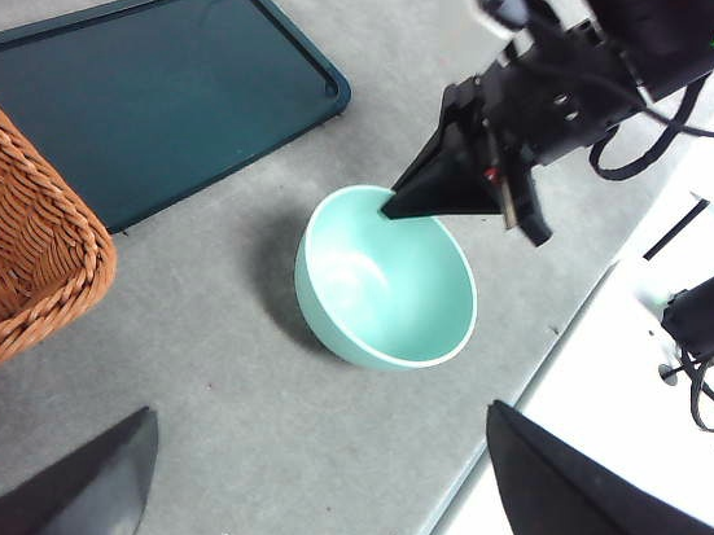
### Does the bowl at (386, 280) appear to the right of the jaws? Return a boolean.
true

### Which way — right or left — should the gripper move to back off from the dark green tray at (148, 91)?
right

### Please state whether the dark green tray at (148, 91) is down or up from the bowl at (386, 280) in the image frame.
up

